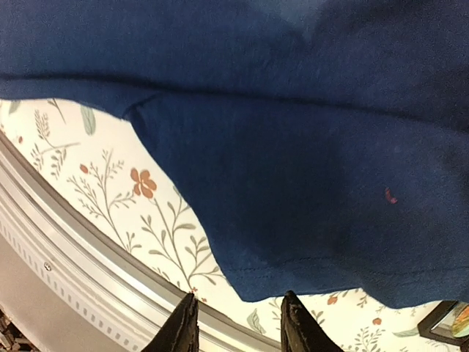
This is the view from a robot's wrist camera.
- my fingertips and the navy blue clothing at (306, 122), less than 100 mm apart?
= yes
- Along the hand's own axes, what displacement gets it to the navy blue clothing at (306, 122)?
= right 27 mm, up 65 mm and forward 33 mm
